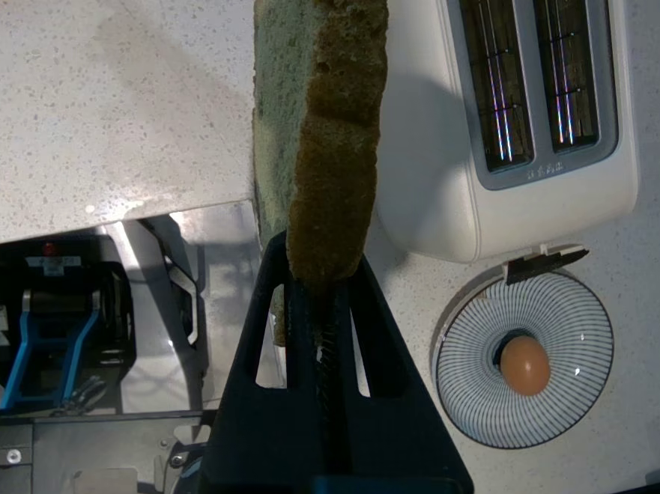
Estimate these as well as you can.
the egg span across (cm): 4.8
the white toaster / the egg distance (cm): 28.5
